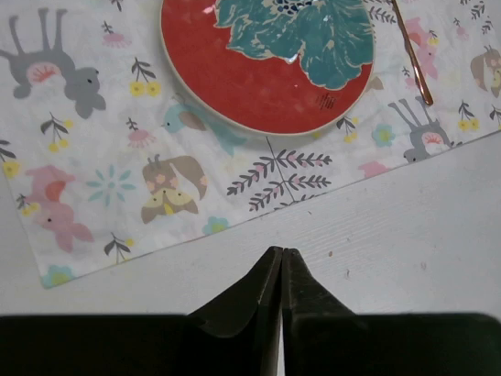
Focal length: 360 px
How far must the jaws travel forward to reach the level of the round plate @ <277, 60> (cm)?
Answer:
27.1 cm
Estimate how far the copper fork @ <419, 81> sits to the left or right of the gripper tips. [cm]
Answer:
Right 15.1 cm
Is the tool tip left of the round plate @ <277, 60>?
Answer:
No
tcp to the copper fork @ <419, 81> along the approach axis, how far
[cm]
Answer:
29.8 cm
